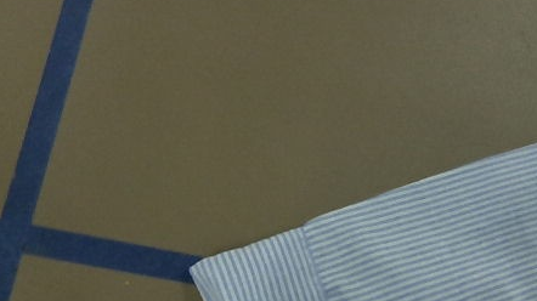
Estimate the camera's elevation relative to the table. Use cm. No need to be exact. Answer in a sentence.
The camera is at 21 centimeters.
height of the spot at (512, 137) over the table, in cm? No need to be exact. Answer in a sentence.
Its height is 0 centimeters.
